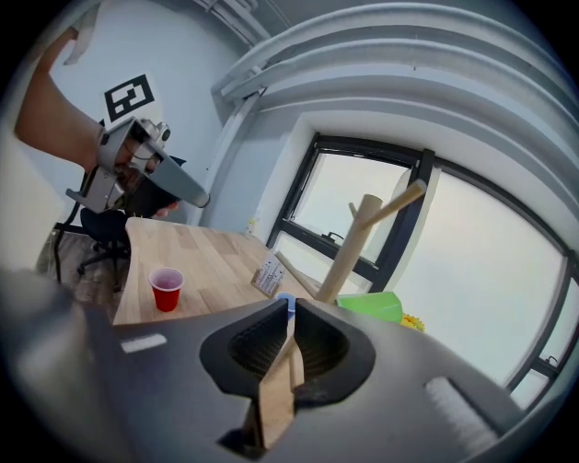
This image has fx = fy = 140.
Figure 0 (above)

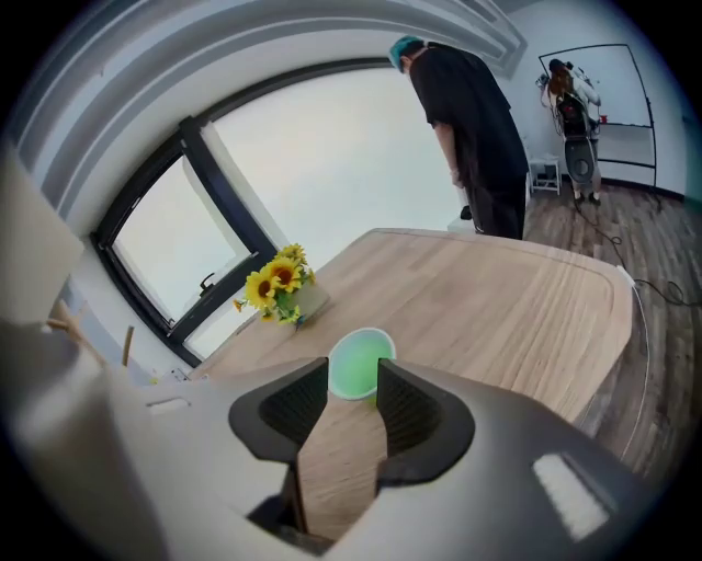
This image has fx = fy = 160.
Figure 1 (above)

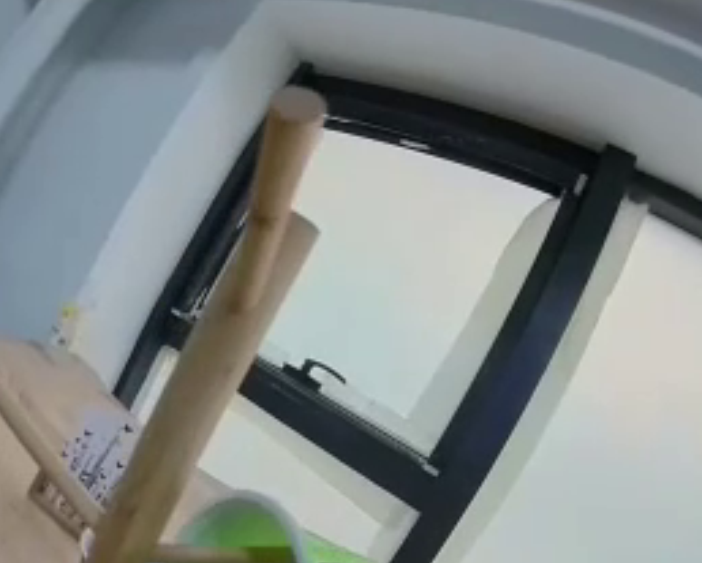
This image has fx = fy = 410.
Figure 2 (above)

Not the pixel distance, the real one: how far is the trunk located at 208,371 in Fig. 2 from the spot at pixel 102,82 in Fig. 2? Approximately 1453 mm.
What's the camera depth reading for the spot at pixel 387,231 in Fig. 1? Approximately 606 mm.
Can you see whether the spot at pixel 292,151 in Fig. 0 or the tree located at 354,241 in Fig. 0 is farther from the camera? The spot at pixel 292,151 in Fig. 0.
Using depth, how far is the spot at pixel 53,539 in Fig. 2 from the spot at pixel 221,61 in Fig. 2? Approximately 1086 mm.
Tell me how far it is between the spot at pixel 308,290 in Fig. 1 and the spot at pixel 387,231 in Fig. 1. Approximately 383 mm.
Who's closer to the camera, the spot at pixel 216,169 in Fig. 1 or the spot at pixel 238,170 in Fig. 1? The spot at pixel 216,169 in Fig. 1.
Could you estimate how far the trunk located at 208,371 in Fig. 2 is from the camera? Approximately 112 mm.
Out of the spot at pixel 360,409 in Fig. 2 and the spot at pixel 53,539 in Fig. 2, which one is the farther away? The spot at pixel 360,409 in Fig. 2.
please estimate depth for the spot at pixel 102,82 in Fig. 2 Approximately 1158 mm.
